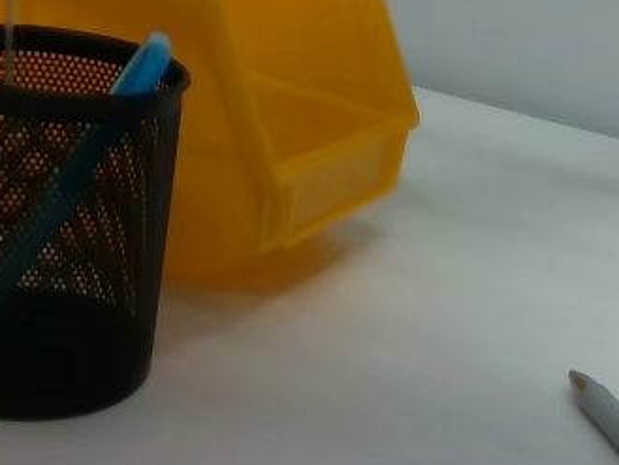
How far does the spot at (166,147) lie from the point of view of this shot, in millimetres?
357 mm

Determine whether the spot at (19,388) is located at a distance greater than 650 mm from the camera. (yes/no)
no

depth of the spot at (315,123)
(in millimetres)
544 mm

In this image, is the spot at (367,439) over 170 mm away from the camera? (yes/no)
yes

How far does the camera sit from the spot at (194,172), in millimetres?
443 mm

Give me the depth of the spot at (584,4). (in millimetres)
853 mm

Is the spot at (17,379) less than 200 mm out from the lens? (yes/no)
no

